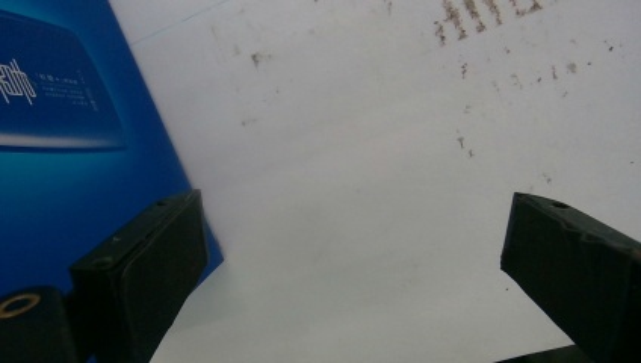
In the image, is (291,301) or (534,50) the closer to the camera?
(534,50)

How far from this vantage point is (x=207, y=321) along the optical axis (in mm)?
256

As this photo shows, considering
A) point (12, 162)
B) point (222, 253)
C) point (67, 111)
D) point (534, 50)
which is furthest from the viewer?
point (222, 253)

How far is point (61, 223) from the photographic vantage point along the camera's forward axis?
0.133 meters

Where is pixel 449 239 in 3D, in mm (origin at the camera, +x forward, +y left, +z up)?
(225, -88, -40)

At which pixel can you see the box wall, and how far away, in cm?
[68, 152], 14.7 cm

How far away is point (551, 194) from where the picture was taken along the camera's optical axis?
0.698 ft

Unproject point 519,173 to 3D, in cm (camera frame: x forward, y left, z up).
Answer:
(21.2, -12.9, 0.6)

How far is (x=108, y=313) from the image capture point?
59mm

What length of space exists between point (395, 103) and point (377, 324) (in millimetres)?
159

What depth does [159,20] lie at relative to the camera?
0.218 m

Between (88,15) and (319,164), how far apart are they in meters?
0.165

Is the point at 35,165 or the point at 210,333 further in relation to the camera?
the point at 210,333

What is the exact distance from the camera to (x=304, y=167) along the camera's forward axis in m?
0.226

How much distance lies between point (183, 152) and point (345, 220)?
124 mm

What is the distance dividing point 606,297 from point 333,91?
17.9cm

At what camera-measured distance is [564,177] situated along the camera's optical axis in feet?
0.689

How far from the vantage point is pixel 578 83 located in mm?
199
